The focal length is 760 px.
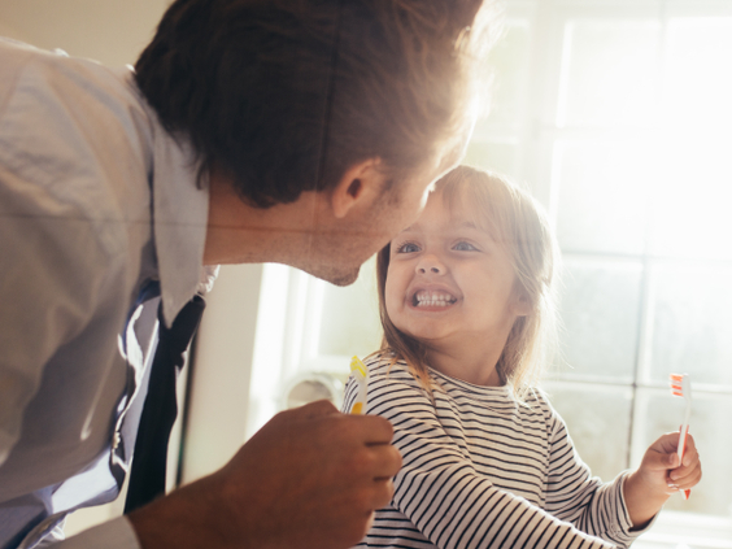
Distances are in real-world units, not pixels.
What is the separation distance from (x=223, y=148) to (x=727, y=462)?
70 centimetres

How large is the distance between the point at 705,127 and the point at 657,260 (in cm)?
21

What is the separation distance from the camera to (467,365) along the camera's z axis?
0.81 m

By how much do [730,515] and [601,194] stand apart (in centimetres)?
43

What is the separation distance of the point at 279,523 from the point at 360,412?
0.25 metres

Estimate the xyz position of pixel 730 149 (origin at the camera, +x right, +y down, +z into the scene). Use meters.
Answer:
(0.49, -0.17, 0.96)

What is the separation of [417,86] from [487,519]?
15.0 inches

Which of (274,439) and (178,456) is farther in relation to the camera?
(178,456)

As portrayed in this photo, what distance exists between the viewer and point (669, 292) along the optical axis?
2.86 feet

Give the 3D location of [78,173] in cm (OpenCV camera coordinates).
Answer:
(-14, -5, 40)

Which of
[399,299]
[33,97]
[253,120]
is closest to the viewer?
[33,97]

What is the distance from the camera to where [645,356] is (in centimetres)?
89

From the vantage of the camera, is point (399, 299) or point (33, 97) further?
point (399, 299)

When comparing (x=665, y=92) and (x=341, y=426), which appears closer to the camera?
(x=341, y=426)

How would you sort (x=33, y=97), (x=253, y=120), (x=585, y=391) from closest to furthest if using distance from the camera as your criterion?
(x=33, y=97)
(x=253, y=120)
(x=585, y=391)

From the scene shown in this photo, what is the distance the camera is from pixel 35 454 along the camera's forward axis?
43cm

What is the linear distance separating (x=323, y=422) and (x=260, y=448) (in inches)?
1.6

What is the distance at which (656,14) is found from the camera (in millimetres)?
905

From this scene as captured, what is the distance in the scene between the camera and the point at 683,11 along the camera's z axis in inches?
35.3

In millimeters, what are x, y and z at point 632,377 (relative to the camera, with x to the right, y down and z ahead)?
(327, 126, 892)

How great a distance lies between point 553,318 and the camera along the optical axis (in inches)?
35.1

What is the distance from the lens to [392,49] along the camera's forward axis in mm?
518

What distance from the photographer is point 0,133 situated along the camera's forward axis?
0.39 metres
